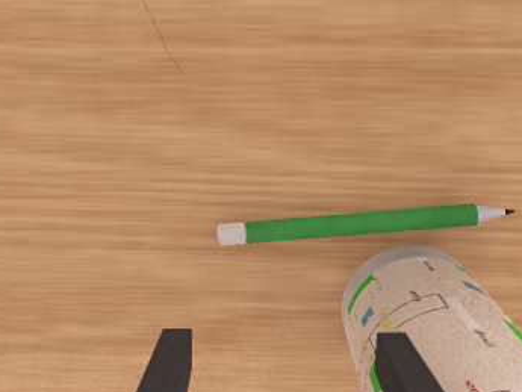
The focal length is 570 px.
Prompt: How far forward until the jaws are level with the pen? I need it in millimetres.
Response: 98

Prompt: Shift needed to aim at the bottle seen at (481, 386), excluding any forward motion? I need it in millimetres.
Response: 53 right; 10 down

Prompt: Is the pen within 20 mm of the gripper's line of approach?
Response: no

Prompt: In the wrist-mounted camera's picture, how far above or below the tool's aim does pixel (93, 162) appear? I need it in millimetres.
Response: 29 up

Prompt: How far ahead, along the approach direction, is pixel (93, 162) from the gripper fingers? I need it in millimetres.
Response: 110

